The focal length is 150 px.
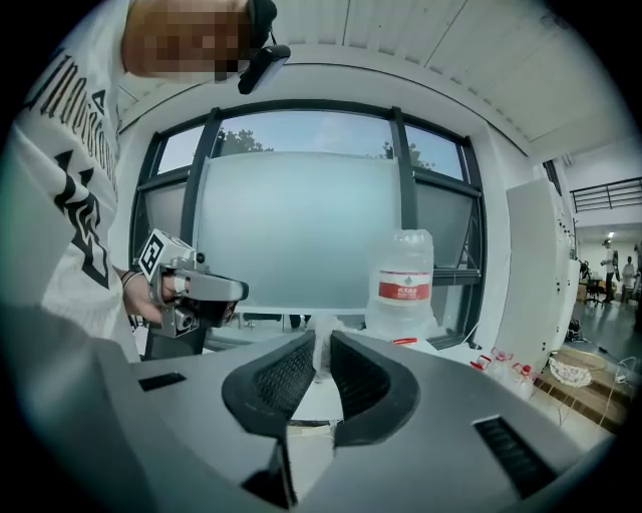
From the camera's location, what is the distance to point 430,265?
0.497m

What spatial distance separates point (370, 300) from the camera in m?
0.595

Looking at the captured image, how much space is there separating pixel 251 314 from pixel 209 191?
43.12 inches

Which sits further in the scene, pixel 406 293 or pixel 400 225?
pixel 400 225

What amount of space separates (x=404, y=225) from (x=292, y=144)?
109.0cm

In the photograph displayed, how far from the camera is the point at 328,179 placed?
1.052 metres

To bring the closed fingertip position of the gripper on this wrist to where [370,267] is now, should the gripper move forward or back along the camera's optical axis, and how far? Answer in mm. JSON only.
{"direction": "forward", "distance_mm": 500}

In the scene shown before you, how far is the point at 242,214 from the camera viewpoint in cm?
103.3

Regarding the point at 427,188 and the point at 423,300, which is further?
the point at 427,188

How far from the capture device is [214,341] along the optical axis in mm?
1057

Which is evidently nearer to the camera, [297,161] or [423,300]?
[423,300]

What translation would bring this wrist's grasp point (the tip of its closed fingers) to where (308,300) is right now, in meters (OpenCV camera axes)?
(-0.100, 0.284, 0.981)

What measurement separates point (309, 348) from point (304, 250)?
983mm

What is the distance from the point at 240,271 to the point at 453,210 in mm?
1913

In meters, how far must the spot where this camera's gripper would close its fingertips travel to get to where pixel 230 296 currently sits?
0.135

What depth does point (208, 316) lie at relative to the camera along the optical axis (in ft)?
0.666

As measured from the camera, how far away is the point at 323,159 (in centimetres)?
104.6

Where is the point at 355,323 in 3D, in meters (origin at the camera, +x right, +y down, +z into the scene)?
(0.274, 0.576, 1.190)

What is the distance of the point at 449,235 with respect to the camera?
1.138 metres

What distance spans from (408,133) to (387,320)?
1.665 meters

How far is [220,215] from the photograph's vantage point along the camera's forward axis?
3.362 ft

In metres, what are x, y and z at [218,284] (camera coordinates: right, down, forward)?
(-0.139, 0.039, 0.176)

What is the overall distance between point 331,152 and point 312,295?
3.628 feet

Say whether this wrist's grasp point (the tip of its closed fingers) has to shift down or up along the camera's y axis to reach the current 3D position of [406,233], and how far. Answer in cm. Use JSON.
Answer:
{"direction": "up", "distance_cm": 12.7}

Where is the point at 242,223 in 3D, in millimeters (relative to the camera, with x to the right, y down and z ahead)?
(-601, -230, 1036)
